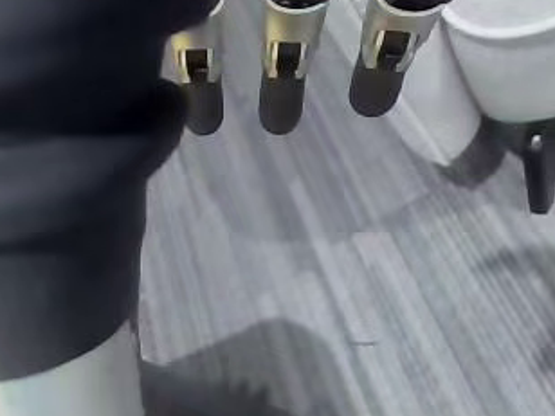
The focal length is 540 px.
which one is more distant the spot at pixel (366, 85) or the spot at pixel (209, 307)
spot at pixel (209, 307)
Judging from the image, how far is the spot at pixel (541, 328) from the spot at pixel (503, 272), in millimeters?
67
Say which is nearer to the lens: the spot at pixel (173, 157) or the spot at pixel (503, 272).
spot at pixel (503, 272)
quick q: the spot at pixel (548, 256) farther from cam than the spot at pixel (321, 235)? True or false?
false
